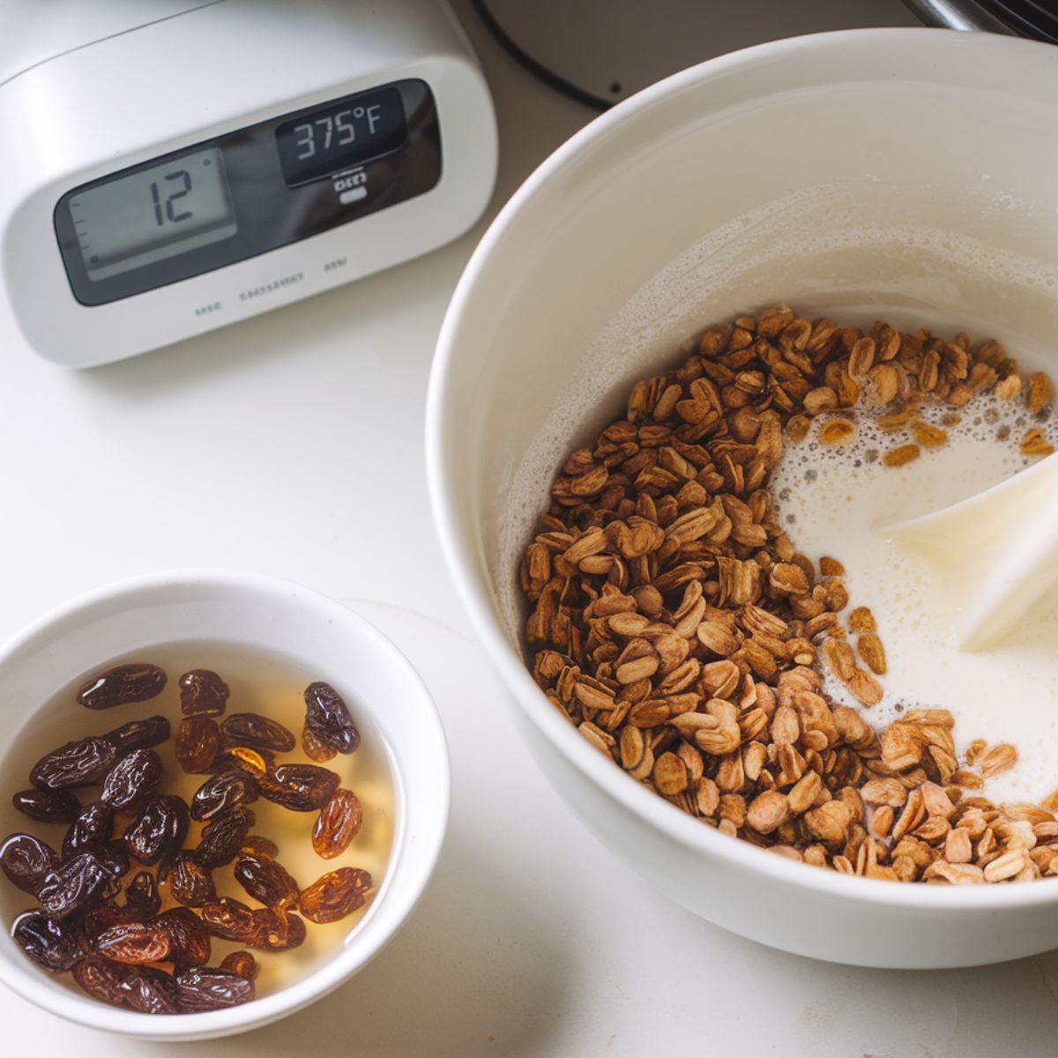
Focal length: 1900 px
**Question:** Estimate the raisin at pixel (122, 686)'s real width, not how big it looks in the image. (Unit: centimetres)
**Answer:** 0.8 cm.

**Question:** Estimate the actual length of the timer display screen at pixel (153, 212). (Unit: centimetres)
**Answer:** 3.4 cm.

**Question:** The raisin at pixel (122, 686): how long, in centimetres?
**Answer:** 1.8 cm.

